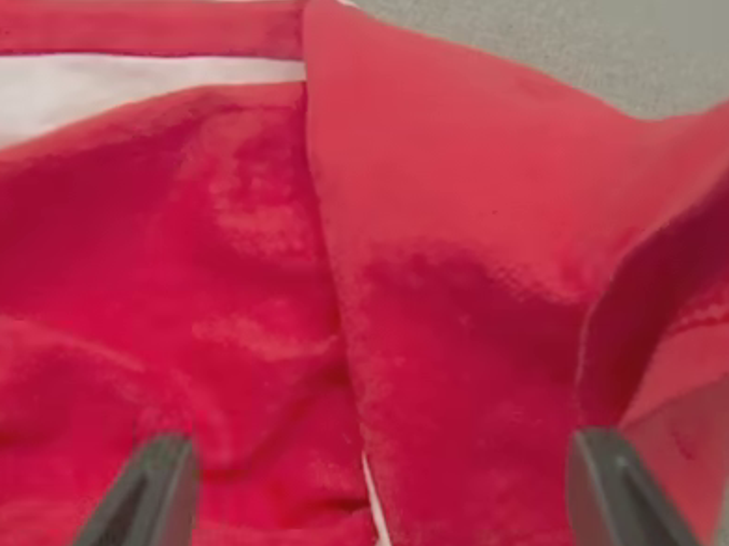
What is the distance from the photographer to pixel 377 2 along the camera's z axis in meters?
0.330

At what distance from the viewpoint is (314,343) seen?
16.6cm

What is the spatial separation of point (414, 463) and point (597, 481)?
62 mm

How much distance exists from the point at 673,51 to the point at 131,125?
0.208 metres

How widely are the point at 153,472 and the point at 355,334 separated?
64 mm

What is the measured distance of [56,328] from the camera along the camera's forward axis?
0.529 ft

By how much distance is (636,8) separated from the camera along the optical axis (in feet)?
1.124

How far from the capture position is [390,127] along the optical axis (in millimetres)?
176

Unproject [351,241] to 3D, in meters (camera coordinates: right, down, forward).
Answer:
(-0.002, -0.005, 0.161)

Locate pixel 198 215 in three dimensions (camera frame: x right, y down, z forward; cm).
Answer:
(-3.1, -1.0, 17.5)

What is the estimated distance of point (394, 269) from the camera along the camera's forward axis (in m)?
0.157

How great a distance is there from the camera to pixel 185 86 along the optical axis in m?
0.191

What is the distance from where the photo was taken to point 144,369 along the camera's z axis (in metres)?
0.162

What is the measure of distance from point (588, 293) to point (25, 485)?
0.095 meters

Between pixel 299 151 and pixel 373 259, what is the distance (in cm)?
3.5

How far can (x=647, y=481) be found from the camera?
9.1 centimetres

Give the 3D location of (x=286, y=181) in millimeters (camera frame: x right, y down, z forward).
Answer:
(-15, -17, 180)
